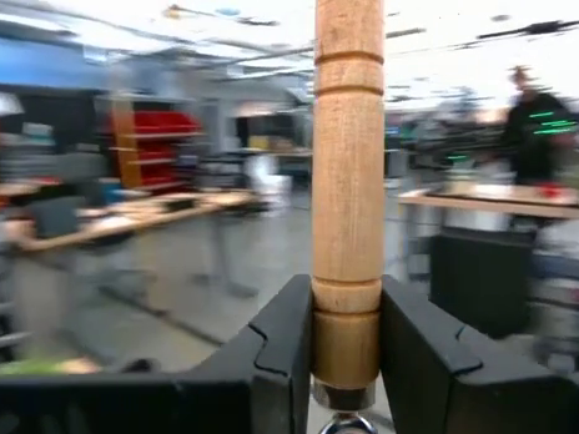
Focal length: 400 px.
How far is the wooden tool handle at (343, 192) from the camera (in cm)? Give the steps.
Physical span ≈ 1.6 cm
Endpoints: (312, 192), (383, 192)
Apparent span = 383 − 312 = 71 px
Distance = focal length × physical span ÷ apparent span = 400 × 1.6 ÷ 71 = 9.0 cm
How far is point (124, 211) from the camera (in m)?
2.497
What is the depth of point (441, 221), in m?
2.596
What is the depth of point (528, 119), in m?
2.655
